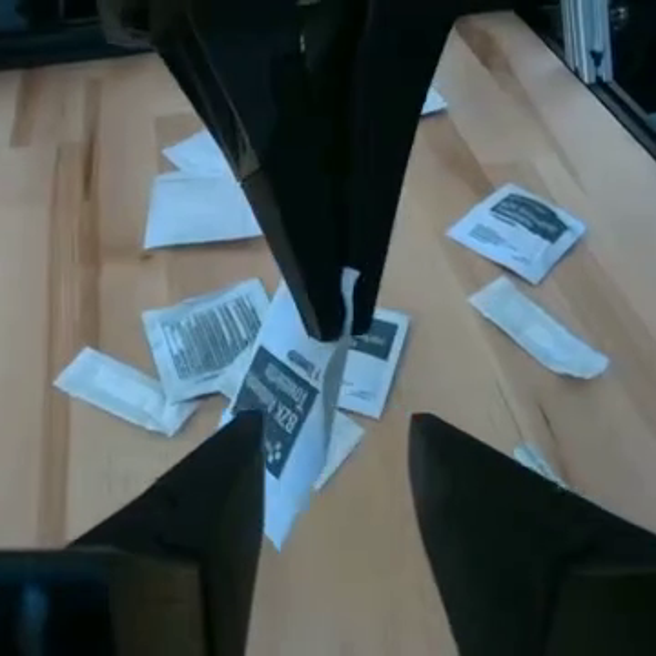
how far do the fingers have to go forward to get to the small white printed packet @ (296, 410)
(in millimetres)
8 mm

